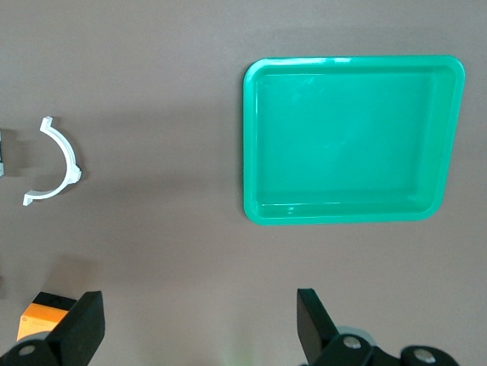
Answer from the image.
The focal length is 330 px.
* **required lateral move for the green tray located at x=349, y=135:** Right.
* **the green tray axial distance ahead of gripper:** 37.9cm.
